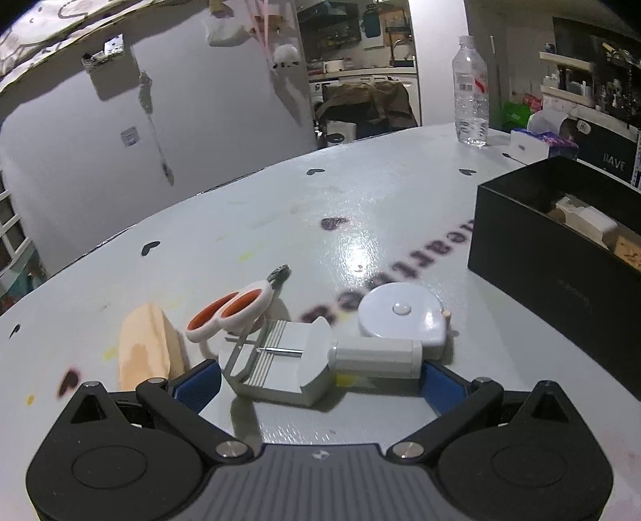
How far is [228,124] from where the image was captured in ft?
2.835

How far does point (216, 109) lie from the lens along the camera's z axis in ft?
2.672

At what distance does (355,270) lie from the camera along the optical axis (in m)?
0.230

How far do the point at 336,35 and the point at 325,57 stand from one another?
0.362 meters

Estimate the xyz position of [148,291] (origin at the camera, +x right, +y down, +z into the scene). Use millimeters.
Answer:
(-165, -2, 255)

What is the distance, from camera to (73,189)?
0.670 meters

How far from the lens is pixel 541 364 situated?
138 mm

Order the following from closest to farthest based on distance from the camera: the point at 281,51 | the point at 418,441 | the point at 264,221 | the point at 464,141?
the point at 418,441
the point at 264,221
the point at 464,141
the point at 281,51

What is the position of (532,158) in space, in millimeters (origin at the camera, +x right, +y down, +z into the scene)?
(343, -218, 357)

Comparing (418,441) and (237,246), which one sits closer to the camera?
(418,441)

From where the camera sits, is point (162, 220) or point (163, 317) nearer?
point (163, 317)

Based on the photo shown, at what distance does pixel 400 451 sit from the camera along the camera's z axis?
0.197ft

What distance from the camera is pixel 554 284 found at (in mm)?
144

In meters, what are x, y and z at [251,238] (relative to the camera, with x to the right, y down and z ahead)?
(-0.068, -0.054, 0.293)

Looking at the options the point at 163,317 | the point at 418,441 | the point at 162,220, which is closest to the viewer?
the point at 418,441

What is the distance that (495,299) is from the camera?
184 millimetres

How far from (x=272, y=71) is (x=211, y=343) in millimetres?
1026

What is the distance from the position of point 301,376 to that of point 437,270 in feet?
0.445

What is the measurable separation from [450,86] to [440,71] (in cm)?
11.8

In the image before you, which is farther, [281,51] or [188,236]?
[281,51]

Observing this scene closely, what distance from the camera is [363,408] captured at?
0.474 feet

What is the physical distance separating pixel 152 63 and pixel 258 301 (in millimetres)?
968

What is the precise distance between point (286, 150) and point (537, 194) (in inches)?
38.45
